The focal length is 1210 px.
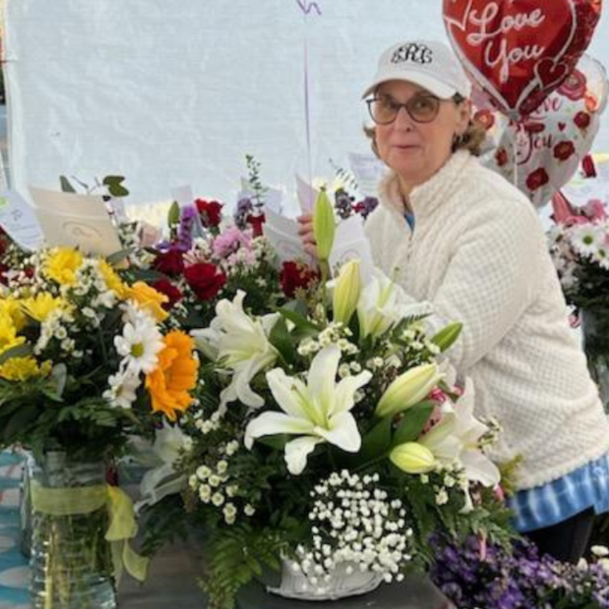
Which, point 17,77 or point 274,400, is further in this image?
point 17,77

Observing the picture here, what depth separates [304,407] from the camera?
4.75ft

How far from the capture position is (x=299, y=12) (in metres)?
3.93

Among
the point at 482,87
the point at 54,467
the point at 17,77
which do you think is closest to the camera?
the point at 54,467

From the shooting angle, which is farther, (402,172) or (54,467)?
(402,172)

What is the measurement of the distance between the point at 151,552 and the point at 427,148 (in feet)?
3.04

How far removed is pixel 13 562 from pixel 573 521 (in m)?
1.06

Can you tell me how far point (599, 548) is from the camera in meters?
1.97

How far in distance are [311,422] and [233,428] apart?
0.11 meters

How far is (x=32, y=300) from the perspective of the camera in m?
1.38

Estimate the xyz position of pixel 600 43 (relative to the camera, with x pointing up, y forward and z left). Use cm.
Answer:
(90, 418, -102)

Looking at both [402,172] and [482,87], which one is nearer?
[402,172]

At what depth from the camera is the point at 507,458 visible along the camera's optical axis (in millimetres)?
2130

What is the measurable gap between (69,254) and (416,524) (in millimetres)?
528

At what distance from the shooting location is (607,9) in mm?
4162

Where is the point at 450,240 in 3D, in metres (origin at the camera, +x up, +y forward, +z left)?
(0.11, 2.05, -0.25)

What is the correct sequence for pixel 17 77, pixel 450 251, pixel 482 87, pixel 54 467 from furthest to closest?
pixel 17 77 > pixel 482 87 > pixel 450 251 > pixel 54 467

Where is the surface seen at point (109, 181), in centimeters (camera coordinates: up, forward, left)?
(20, 195, 31)

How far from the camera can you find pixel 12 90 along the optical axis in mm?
3795

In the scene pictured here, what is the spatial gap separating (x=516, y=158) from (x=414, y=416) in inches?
66.2

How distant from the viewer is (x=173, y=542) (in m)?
1.66

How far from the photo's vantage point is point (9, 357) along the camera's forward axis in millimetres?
1338

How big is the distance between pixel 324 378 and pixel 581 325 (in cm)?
194
